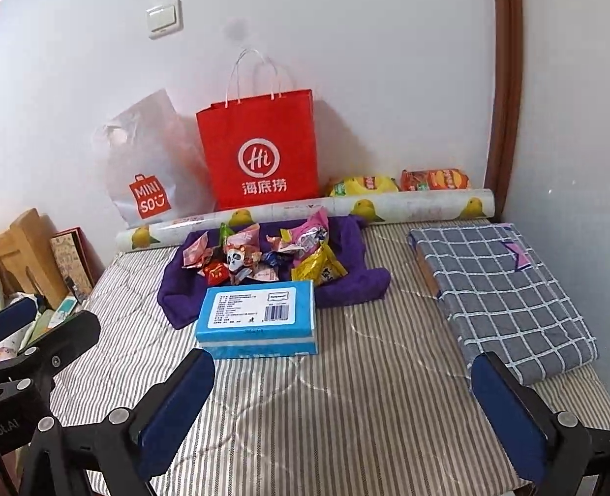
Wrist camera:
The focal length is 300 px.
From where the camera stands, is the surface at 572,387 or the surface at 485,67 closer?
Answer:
The surface at 572,387.
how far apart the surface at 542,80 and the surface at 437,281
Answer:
20.6 in.
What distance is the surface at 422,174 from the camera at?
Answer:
26.4 in.
